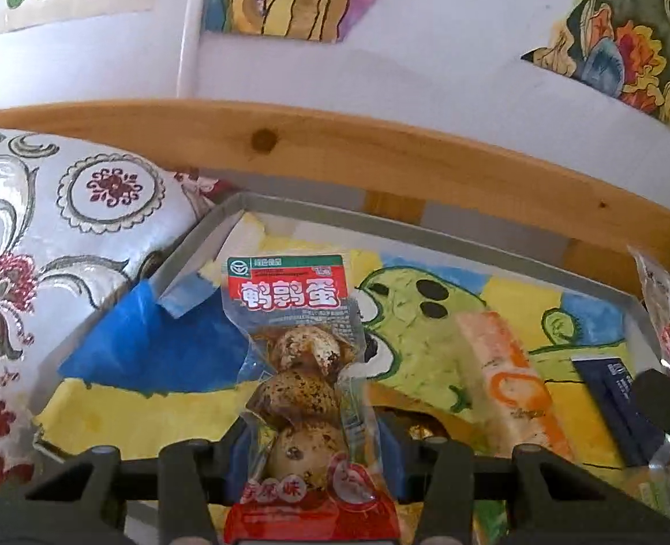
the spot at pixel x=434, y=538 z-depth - 58 mm
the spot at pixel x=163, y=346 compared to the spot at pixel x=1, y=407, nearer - the spot at pixel x=1, y=407
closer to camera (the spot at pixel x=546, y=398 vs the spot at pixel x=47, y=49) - the spot at pixel x=546, y=398
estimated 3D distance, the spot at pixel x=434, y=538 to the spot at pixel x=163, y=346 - 188 mm
